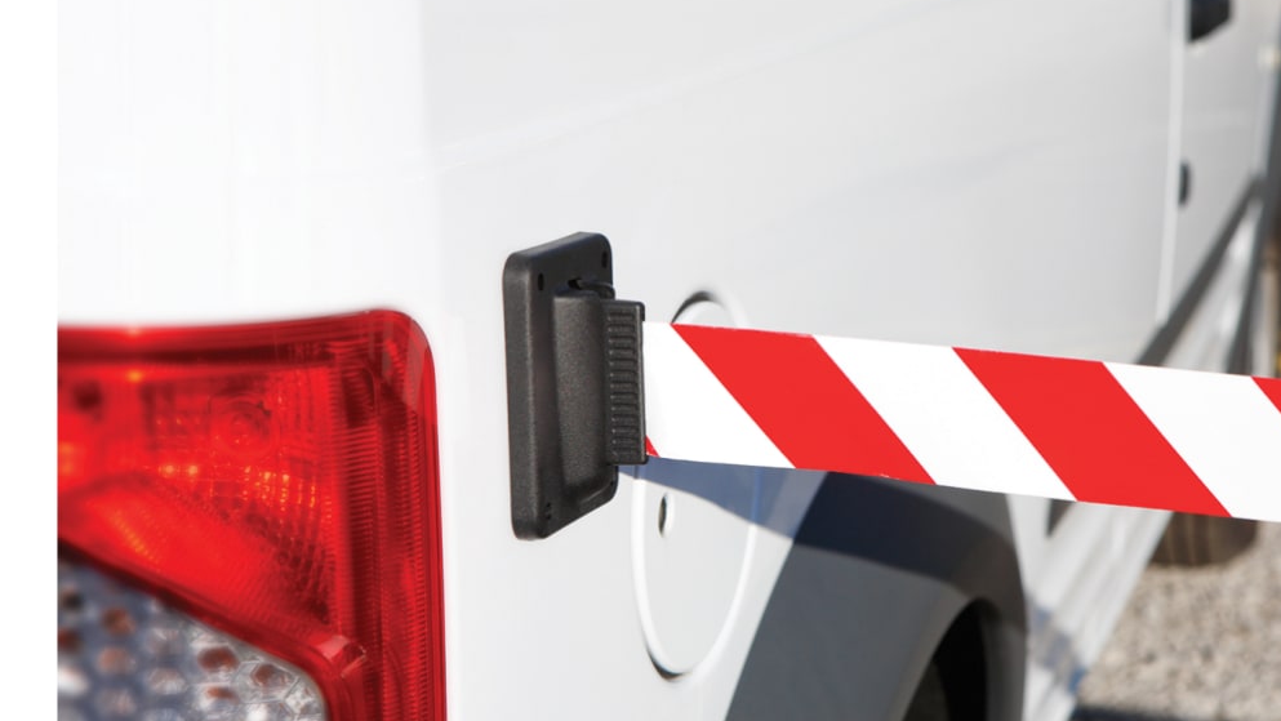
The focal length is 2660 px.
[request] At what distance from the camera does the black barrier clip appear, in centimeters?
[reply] 97 cm.
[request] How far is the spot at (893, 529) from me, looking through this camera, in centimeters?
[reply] 123 cm.
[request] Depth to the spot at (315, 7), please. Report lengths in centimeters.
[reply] 86 cm.
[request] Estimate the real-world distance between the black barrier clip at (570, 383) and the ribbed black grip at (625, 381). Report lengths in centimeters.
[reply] 3 cm.
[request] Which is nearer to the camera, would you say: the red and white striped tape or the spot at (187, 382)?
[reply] The spot at (187, 382).
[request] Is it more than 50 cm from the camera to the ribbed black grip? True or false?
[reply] True.
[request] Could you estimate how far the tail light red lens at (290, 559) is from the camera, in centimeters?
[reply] 91 cm.
